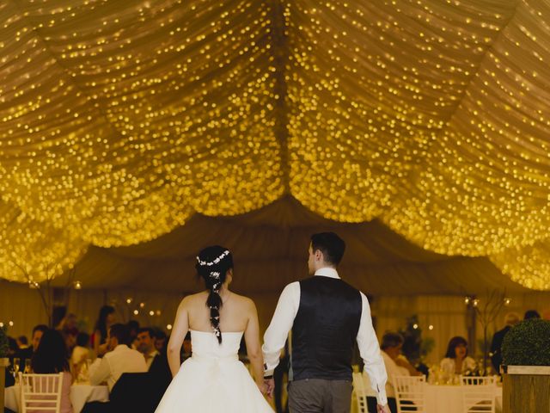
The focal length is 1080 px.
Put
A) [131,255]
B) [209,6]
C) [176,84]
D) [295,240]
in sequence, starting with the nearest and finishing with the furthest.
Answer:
1. [209,6]
2. [176,84]
3. [131,255]
4. [295,240]

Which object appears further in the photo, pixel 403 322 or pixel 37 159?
pixel 403 322

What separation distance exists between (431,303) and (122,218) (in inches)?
384

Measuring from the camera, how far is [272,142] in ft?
46.8

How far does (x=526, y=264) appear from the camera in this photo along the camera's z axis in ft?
49.6

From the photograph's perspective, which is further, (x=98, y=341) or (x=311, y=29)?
(x=98, y=341)

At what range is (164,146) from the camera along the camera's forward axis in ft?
41.0

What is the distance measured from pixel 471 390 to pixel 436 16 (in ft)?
11.5

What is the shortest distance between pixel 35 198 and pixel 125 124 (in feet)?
6.56

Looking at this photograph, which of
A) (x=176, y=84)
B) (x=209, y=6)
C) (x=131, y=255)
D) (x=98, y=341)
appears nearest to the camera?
(x=209, y=6)

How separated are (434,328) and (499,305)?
278 cm

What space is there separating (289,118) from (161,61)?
3.85m

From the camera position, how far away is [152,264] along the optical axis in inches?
810

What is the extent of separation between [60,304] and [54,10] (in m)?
12.1

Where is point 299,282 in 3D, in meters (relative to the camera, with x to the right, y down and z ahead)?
(0.10, 0.32, 4.63)

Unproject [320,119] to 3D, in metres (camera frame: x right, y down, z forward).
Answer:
(0.52, -1.01, 12.51)

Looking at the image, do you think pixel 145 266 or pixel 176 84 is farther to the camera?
pixel 145 266

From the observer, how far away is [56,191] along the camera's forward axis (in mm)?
12711

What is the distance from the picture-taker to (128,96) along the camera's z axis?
10492 mm

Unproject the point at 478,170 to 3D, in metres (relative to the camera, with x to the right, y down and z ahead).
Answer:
(2.16, -0.38, 11.54)

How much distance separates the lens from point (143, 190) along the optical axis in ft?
45.3

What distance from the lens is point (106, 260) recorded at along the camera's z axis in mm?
18047

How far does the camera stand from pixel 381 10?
26.9ft
